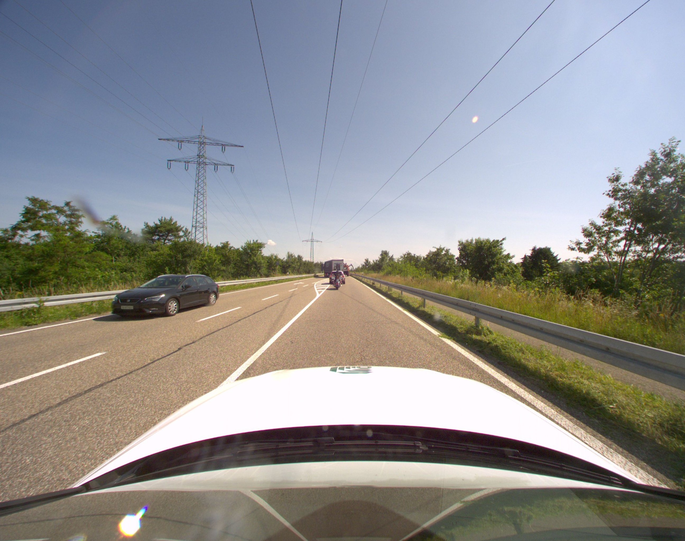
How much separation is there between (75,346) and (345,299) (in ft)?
32.5

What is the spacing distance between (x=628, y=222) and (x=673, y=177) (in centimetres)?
336

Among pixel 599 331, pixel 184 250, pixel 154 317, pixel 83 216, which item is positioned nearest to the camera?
pixel 599 331

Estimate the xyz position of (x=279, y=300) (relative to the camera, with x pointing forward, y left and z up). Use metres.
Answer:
(13.46, 3.56, -1.62)

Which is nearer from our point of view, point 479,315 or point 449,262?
point 479,315

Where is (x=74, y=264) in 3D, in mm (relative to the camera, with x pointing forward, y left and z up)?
(16775, 17869, 274)

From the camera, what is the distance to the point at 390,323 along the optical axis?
7184 mm

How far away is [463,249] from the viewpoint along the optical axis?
31.7 m

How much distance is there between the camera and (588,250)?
1623cm

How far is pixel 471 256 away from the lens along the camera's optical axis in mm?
31846

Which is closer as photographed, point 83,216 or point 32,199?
point 32,199

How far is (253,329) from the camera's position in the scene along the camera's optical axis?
6686 millimetres

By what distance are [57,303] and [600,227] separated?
1023 inches

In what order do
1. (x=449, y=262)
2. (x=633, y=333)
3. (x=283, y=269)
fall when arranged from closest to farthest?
(x=633, y=333)
(x=449, y=262)
(x=283, y=269)

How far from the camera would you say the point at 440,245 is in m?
43.3

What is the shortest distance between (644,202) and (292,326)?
16.1 metres

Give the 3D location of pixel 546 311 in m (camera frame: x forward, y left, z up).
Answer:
(8.17, -6.35, -1.32)

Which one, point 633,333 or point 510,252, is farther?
point 510,252

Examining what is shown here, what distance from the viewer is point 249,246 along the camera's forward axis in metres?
37.0

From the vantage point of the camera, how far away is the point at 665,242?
1374 cm

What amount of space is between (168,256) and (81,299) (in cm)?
1766

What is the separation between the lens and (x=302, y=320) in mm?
7980

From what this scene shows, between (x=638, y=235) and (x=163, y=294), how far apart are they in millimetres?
24030
